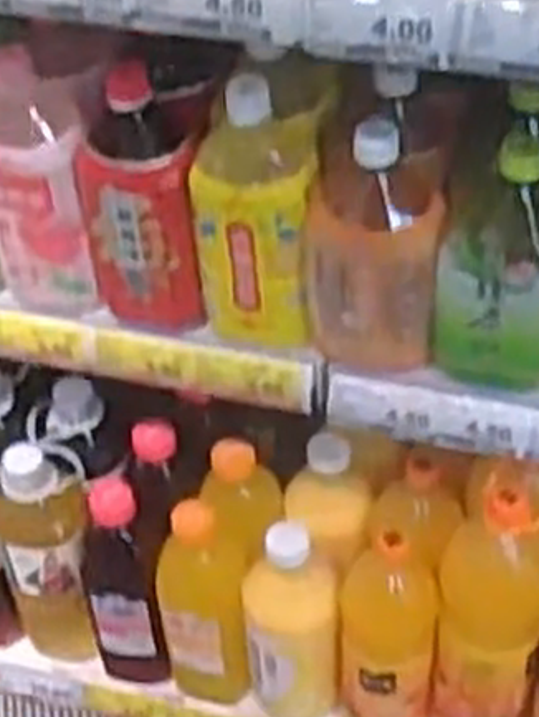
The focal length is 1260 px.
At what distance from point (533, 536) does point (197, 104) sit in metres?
0.42

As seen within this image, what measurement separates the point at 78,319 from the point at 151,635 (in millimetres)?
325

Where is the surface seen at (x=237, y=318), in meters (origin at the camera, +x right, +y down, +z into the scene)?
(-0.025, -0.030, 1.000)

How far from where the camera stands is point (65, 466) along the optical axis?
1.16 metres

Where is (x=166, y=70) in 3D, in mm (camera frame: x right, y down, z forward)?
(-80, -217, 1014)

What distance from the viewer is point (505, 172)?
0.85m

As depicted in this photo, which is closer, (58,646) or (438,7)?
(438,7)

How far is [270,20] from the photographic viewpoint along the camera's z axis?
791mm

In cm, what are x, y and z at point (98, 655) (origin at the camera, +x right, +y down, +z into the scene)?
(-17.1, 29.5, 123.1)

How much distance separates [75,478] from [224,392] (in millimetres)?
209

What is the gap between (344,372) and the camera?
998 millimetres

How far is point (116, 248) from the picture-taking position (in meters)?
0.99

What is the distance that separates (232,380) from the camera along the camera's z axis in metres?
1.02

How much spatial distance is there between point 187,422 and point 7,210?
0.31 meters

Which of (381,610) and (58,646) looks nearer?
(381,610)

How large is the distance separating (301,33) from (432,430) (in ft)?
1.09

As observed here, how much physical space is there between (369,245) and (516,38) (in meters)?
0.20

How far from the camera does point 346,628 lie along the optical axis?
110.4 centimetres

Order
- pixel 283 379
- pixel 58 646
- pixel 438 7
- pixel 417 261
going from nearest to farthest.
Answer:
1. pixel 438 7
2. pixel 417 261
3. pixel 283 379
4. pixel 58 646

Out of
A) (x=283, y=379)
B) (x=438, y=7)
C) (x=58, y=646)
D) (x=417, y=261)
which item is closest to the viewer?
(x=438, y=7)

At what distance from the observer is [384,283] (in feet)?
3.01

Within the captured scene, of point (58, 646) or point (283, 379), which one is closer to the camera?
point (283, 379)

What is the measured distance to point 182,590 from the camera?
1.12 m
